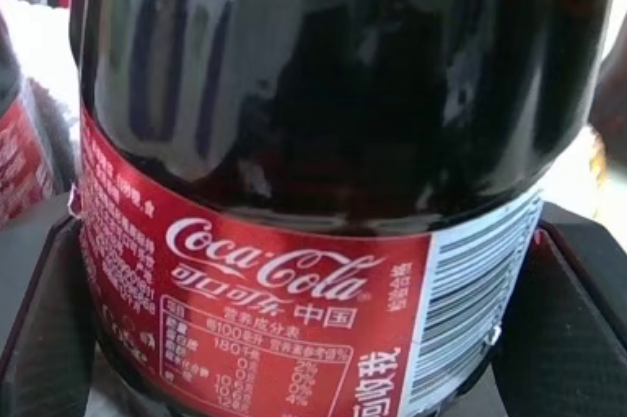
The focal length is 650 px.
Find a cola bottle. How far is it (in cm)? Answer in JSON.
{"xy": [298, 209], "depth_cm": 5.6}
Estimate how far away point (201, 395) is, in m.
0.070
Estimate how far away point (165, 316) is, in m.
0.067
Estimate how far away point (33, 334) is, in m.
0.065
